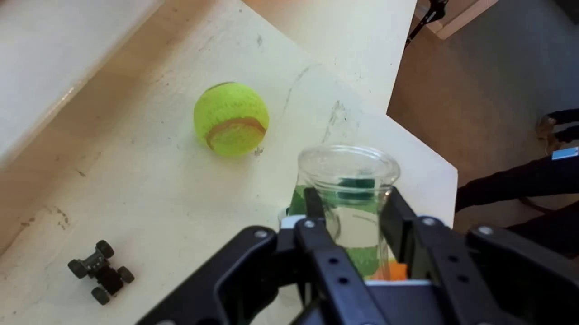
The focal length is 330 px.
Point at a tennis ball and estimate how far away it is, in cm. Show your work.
Location: (230, 111)
Edge pixels: (203, 93), (258, 143)
Size in the image = sqrt((258 - 203)^2 + (143 - 93)^2) = 74 px
Real size ≈ 5.9 cm
Depth = focal length * real size / size in the image = 330 * 5.9 / 74 = 26.3 cm
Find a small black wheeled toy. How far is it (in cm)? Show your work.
Location: (93, 266)
Edge pixels: (89, 256), (118, 290)
Size in the image = sqrt((118 - 89)^2 + (290 - 256)^2) = 45 px
Real size ≈ 3.1 cm
Depth = focal length * real size / size in the image = 330 * 3.1 / 45 = 22.7 cm
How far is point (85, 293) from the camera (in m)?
0.227
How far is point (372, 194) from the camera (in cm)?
17.6
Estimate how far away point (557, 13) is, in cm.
451.5
